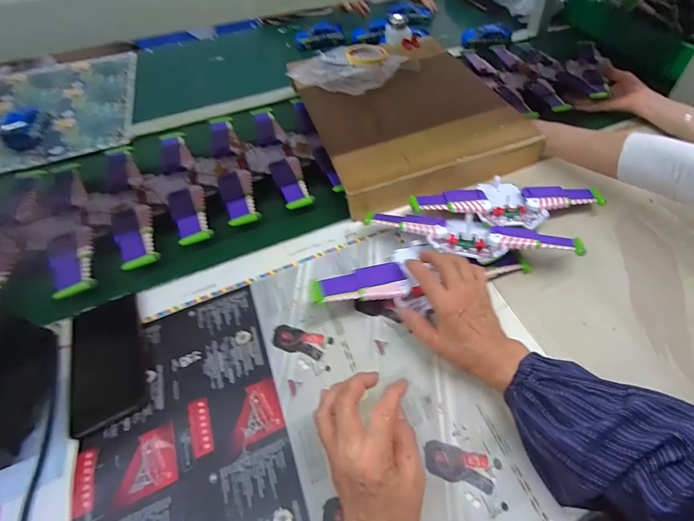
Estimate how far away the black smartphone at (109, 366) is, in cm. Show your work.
Edges: (109, 301), (109, 424)
Physical span across the line of sight ≈ 14.4 cm
Span in the image = 424 − 301 = 123 px
Focal length ≈ 360 px
Distance from the camera = focal length × physical span / span in the image = 360 × 14.4 / 123 = 42.1 cm
